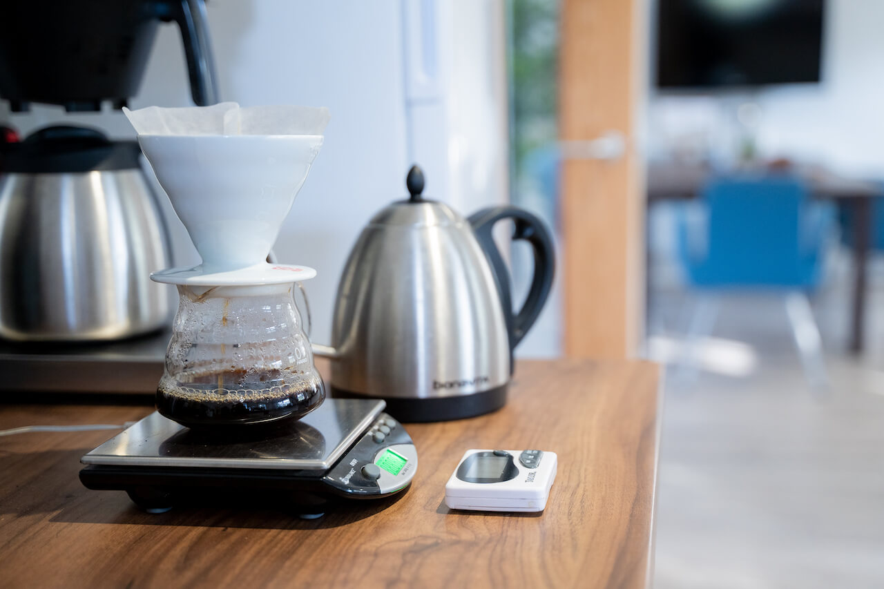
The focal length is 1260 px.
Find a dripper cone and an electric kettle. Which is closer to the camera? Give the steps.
Dripper cone: pixel (231, 172), depth: about 76.7 cm
Electric kettle: pixel (433, 309), depth: about 94.9 cm
Compare the depths: 76.7 < 94.9
Answer: dripper cone
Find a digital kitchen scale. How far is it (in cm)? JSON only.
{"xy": [262, 460], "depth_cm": 77.8}
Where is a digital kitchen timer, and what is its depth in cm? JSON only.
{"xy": [501, 480], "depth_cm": 79.9}
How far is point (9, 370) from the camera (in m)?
1.02
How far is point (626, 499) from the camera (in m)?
0.80
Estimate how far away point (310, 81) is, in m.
1.18
